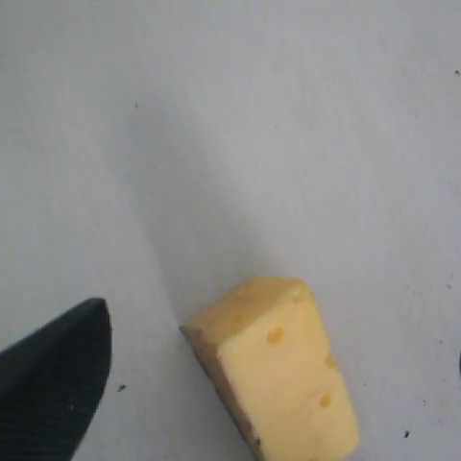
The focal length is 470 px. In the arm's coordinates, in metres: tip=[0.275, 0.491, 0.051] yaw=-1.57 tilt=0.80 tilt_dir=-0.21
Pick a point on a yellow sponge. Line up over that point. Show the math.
Yellow sponge: at (278, 381)
Where the gripper would land: (285, 344)
Error right in the image: about -0.001 m
Error up in the image: about -0.010 m
Image right, in the arm's axes = (cos(yaw), sin(yaw)) = (cos(-1.57), sin(-1.57)) = (0.001, -1.000)
Image up, in the arm's axes = (-sin(yaw), cos(yaw)) = (1.000, 0.001)
Move = error right * image right + error up * image up = -0.001 * (0.001, -1.000) + (-0.010) * (1.000, 0.001) = (-0.010, 0.001) m
New position = tip + move = (0.275, 0.491) + (-0.010, 0.001) = (0.265, 0.492) m
Distance to move = sqrt((-0.010)^2 + 0.001^2) = 0.010 m
Lined up already (within 0.02 m)? 0.010 < 0.02, so yes
